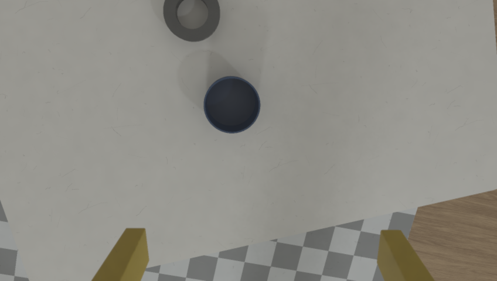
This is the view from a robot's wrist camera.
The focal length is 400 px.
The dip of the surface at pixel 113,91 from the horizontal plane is 0°.
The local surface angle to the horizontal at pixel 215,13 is 0°.
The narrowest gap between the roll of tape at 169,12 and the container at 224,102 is 4 centimetres.
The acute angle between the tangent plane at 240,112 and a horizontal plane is 0°.
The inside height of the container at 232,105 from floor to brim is 3 centimetres.
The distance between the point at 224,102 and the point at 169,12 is 11 centimetres.
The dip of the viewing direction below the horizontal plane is 78°.
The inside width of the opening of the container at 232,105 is 5 centimetres.
